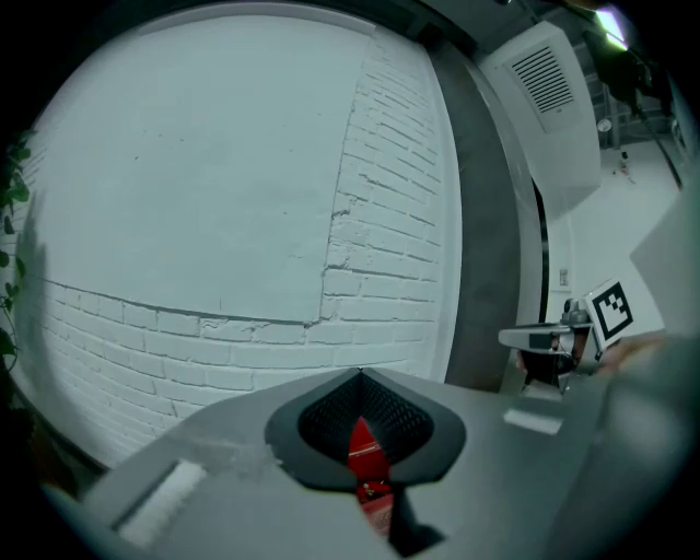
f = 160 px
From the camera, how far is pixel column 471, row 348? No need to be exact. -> Roughly 43 cm.
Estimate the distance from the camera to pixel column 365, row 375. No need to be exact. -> Roughly 10 cm.
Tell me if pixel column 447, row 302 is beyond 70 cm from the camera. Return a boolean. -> False
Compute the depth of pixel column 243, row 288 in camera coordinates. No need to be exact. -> Roughly 30 cm.
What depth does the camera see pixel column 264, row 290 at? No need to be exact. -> Roughly 32 cm.
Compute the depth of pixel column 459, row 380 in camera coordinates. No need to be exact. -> Roughly 44 cm.
